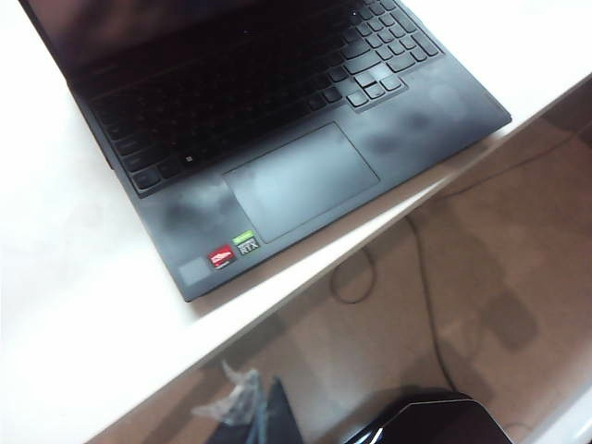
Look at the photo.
[request] How far must I translate sideways so my jaws align with the keypad at (384, 46)?
[reply] 9.1 centimeters right
[request] How far forward of the tool tip is the touchpad at (301, 180), along the tool axis?
[reply] 27.9 centimeters
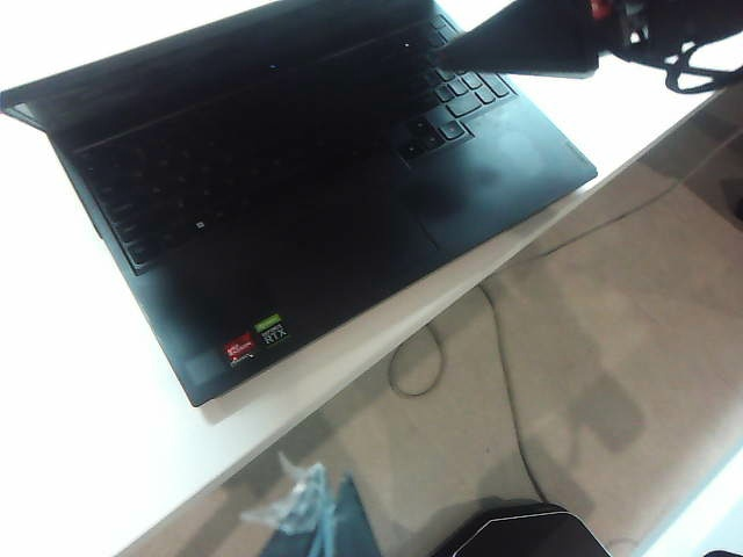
[request] How far must I translate sideways so my jaws align with the keypad at (464, 94)?
[reply] 7.8 centimeters right
[request] How far forward of the tool tip is the keypad at (464, 94), along the tool axis?
[reply] 41.5 centimeters
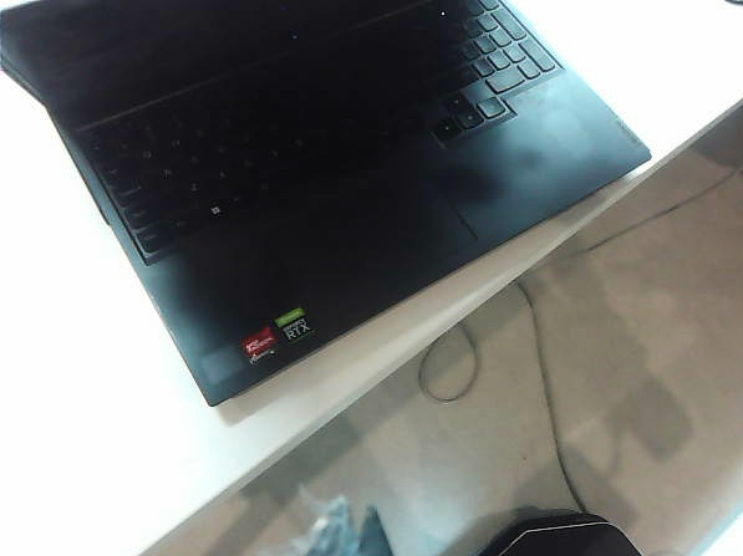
[request] How far must I translate sideways so my jaws align with the keypad at (504, 50)?
[reply] 8.1 centimeters right
[request] How far forward of the tool tip is the keypad at (504, 50), along the tool axis?
[reply] 42.9 centimeters
